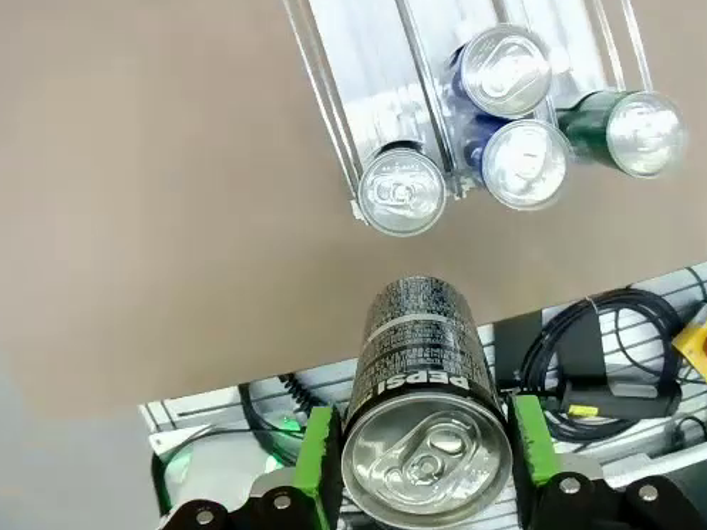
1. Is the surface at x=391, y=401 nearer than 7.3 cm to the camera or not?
no
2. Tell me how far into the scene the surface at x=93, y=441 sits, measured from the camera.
roughly 167.4 cm
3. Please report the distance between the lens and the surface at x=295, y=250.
roughly 45.4 cm
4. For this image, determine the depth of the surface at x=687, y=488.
roughly 58.8 cm
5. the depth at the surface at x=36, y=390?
roughly 54.2 cm
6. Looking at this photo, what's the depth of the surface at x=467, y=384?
roughly 13.9 cm
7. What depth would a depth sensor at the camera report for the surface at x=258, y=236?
roughly 45.3 cm
